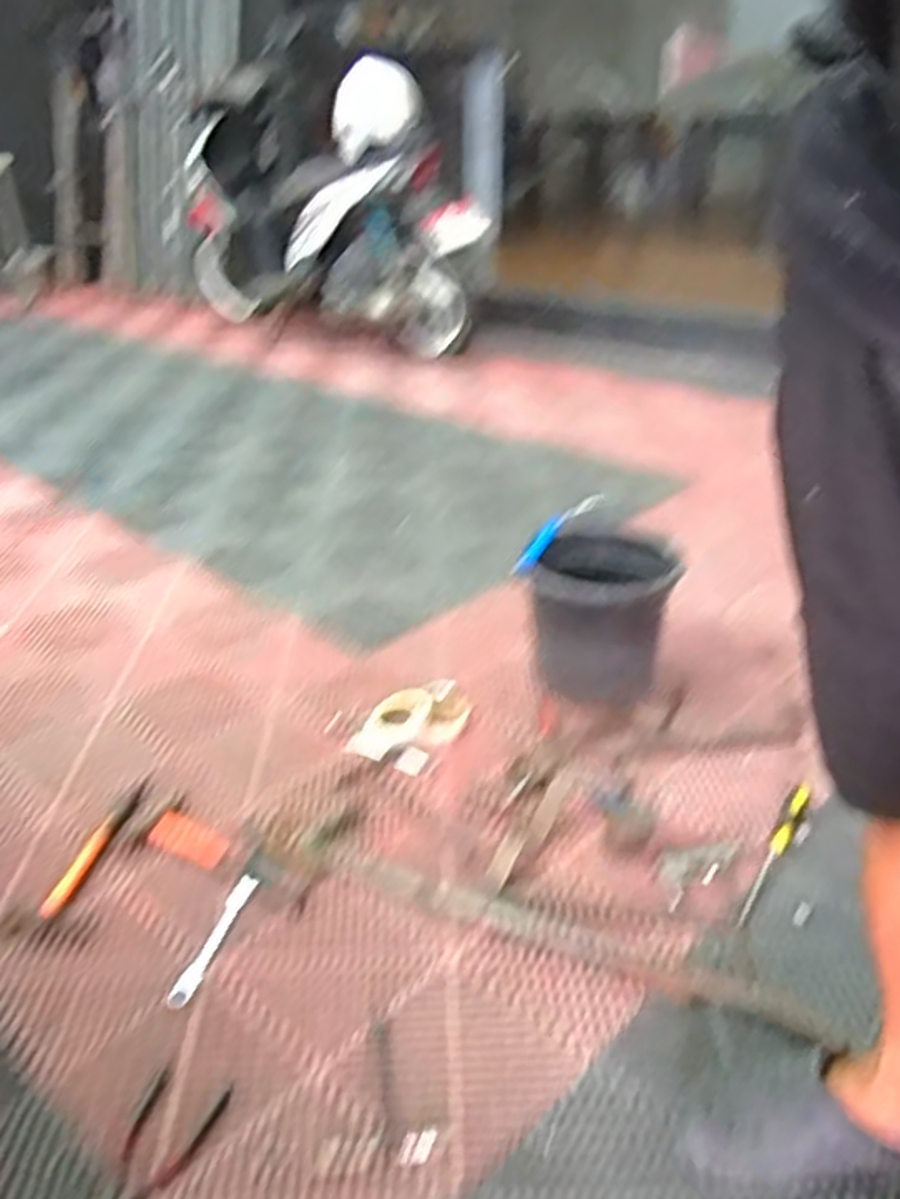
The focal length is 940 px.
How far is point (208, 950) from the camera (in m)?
1.10
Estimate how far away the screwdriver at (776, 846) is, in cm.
120.9
